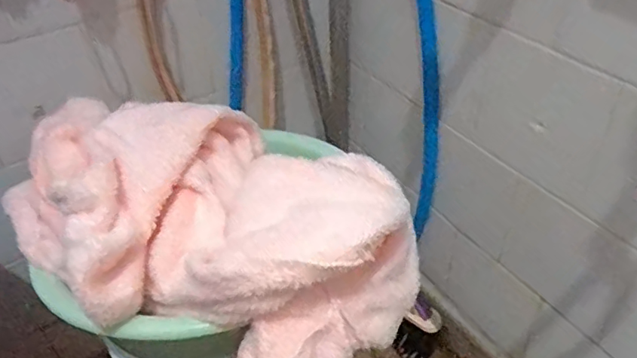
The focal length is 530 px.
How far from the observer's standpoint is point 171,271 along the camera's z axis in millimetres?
443

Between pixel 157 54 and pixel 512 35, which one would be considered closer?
pixel 512 35

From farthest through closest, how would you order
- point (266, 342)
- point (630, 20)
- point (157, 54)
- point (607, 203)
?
point (157, 54)
point (607, 203)
point (630, 20)
point (266, 342)

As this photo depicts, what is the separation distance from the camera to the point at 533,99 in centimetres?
57.0

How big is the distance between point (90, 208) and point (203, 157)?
4.81 inches

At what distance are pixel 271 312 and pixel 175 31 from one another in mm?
446

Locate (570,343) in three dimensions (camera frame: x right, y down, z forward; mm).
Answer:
(302, 198, 649)

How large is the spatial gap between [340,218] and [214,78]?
449 mm

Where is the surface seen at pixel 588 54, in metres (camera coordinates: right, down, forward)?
(0.243, -0.112, 0.499)

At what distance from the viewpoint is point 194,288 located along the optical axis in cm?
39.1

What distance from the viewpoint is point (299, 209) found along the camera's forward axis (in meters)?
0.400

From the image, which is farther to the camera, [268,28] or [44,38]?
[268,28]

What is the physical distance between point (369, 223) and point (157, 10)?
17.27 inches

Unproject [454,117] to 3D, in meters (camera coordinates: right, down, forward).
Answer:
(0.164, -0.074, 0.658)

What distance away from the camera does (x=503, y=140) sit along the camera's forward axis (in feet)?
2.045

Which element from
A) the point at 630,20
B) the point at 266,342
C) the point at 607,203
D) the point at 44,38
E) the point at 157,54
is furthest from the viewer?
the point at 157,54

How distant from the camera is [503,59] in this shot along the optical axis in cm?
57.9

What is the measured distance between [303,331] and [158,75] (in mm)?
481

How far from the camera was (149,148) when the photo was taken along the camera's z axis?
1.580 ft

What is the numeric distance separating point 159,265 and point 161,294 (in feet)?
0.080

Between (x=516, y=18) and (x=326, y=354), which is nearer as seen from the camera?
(x=326, y=354)

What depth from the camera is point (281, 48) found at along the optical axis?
788mm

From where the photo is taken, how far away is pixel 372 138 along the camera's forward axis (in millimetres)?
829
